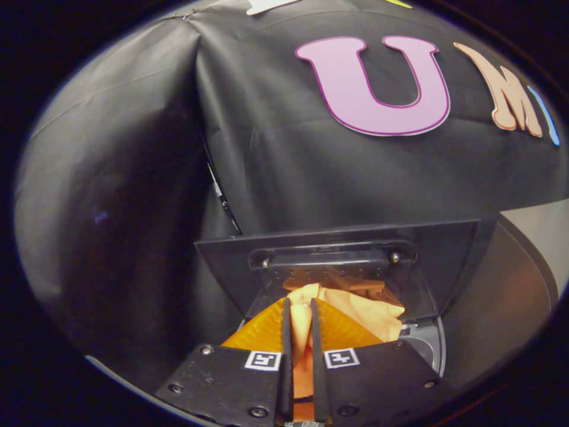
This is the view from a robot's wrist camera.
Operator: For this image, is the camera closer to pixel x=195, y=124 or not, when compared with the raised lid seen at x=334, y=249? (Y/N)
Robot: N.
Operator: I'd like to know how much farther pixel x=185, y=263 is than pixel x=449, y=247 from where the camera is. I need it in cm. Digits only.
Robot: 18.8
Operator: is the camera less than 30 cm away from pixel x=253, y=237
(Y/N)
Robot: Y.
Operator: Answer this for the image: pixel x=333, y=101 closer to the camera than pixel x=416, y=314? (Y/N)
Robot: N.
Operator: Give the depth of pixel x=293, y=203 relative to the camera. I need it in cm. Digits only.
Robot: 44.1
